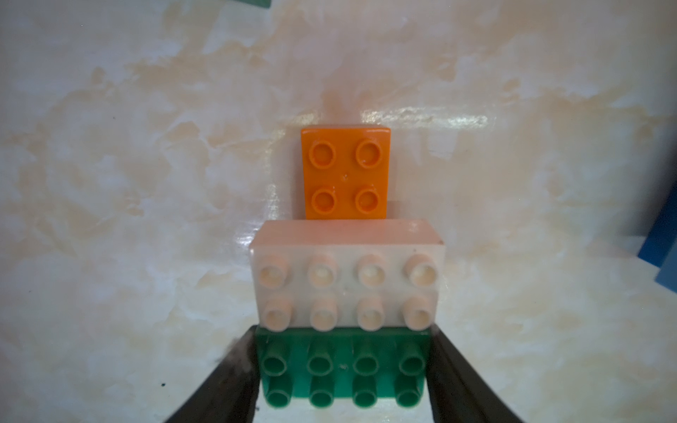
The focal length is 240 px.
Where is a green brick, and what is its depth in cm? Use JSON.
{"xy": [353, 363], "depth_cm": 7.5}
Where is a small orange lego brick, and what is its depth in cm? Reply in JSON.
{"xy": [346, 154], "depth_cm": 8.3}
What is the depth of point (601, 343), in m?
0.140
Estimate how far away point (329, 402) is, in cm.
8.1
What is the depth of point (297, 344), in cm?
7.8
